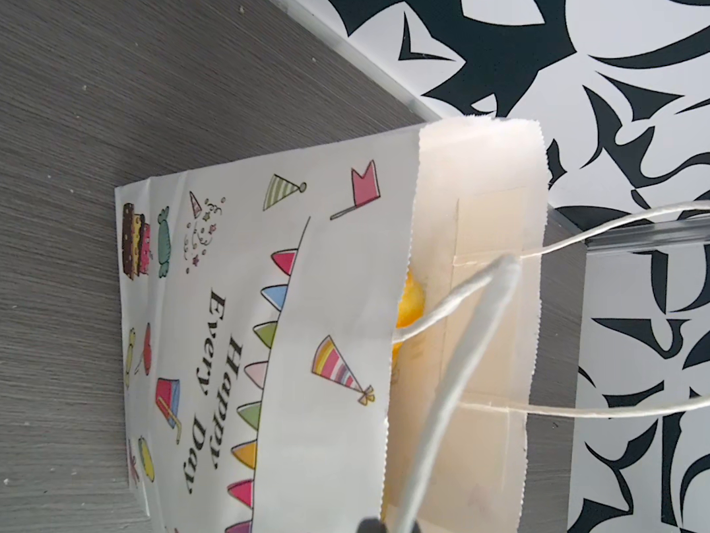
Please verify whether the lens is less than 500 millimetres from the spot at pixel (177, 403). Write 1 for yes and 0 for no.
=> 1
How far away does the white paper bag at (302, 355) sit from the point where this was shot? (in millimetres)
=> 159 millimetres.
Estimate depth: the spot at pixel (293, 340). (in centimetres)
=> 16.4 centimetres.
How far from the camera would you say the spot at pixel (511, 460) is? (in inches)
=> 8.1 inches.
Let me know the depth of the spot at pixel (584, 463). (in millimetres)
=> 810 millimetres.
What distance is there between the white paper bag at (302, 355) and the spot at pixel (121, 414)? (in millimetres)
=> 258 millimetres.
